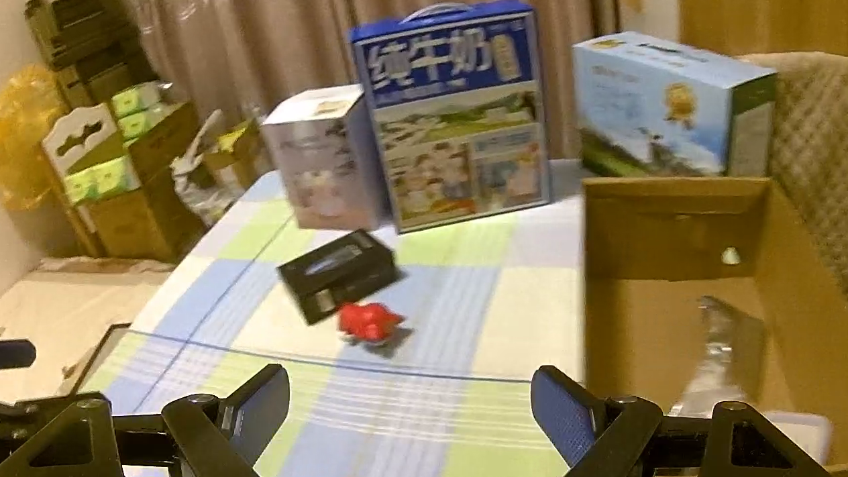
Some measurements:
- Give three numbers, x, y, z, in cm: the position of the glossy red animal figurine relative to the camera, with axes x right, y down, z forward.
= [-4.0, 7.2, 51.8]
